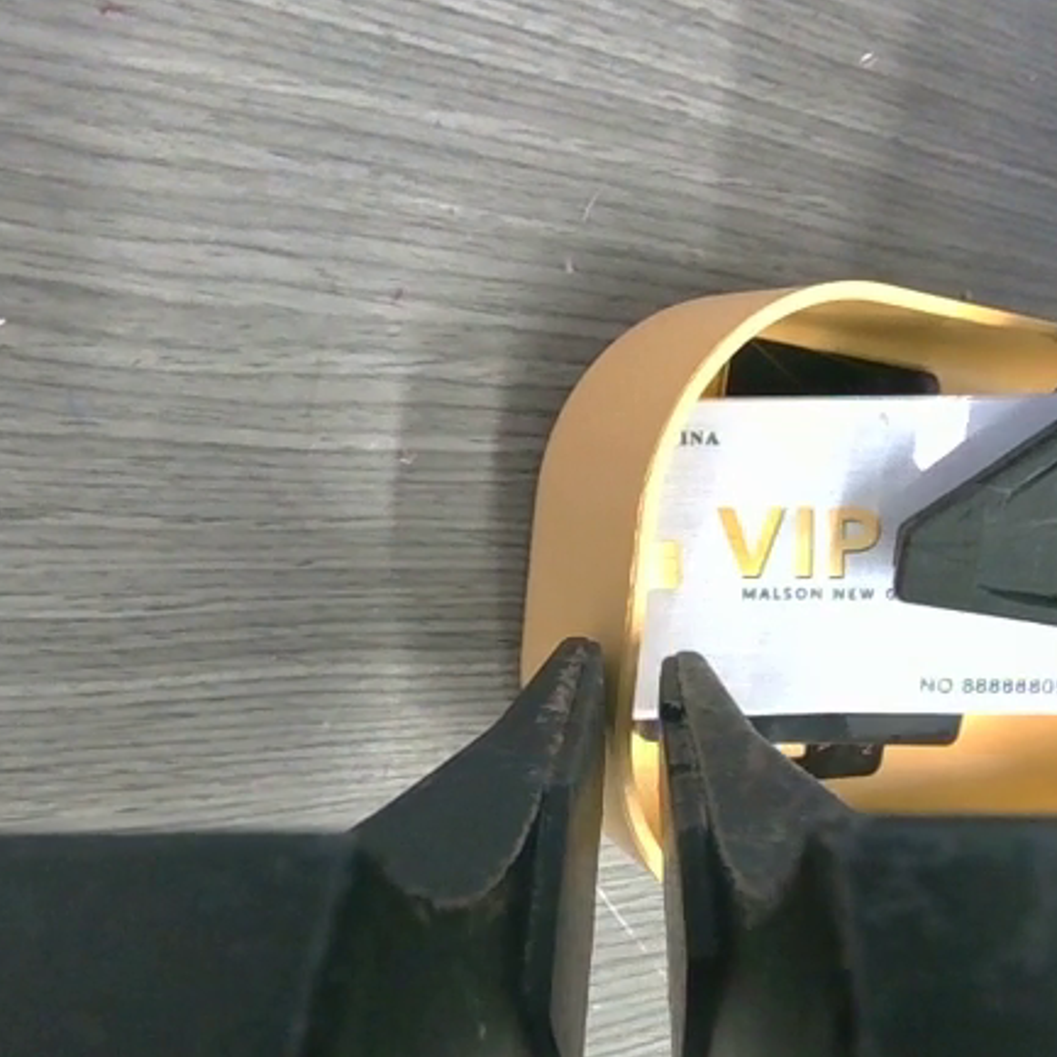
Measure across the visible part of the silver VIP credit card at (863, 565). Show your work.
True size ≈ 5.3 cm
Edges: (861, 399), (865, 711)
Size in the image = √((865 - 861)² + (711 - 399)²) = 312 px
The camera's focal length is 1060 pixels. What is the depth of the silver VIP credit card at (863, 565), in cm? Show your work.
Depth = focal length × true size / size in the image = 1060 × 5.3 / 312 = 18.0 cm
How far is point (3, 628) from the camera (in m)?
0.142
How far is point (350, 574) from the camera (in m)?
0.166
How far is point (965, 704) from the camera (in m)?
0.179
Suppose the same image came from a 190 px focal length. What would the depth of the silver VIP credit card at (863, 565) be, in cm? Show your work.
Depth = focal length × true size / size in the image = 190 × 5.3 / 312 = 3.2 cm
